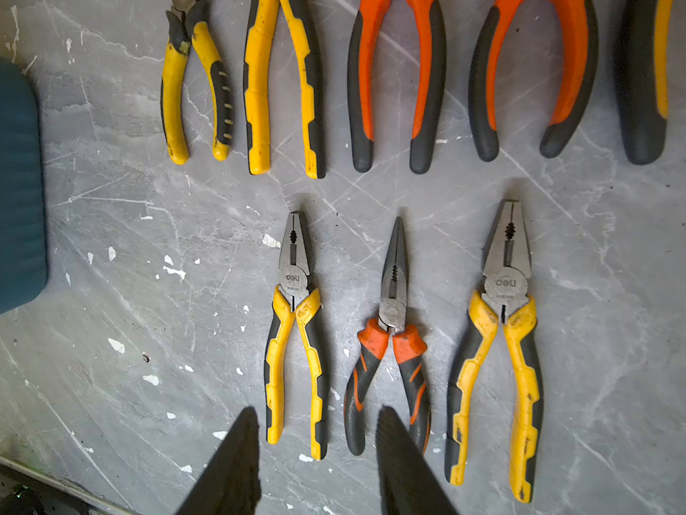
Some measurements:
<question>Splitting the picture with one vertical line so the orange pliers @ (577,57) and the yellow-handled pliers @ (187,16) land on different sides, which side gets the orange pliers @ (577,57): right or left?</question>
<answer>Right.</answer>
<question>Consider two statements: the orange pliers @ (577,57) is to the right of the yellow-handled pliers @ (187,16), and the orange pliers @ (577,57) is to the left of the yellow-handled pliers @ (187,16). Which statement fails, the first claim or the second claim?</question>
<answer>The second claim.</answer>
